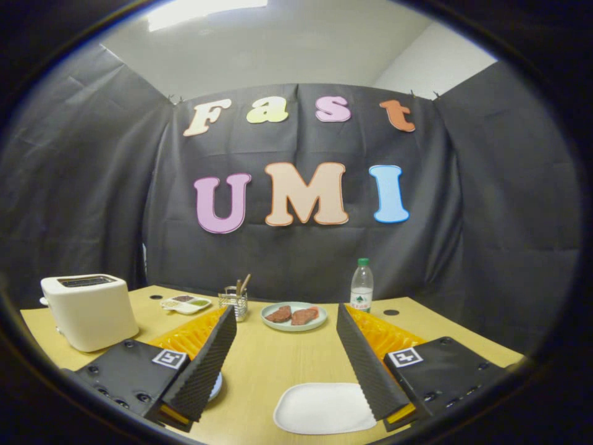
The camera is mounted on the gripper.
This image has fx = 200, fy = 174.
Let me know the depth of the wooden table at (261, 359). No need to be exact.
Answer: 35 centimetres
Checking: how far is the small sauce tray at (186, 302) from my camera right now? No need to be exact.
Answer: 61 centimetres
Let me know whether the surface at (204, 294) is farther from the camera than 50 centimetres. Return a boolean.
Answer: true
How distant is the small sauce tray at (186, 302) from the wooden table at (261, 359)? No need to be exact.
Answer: 42 centimetres
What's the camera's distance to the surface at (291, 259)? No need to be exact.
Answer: 89 centimetres
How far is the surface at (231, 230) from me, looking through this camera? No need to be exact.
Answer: 93 centimetres
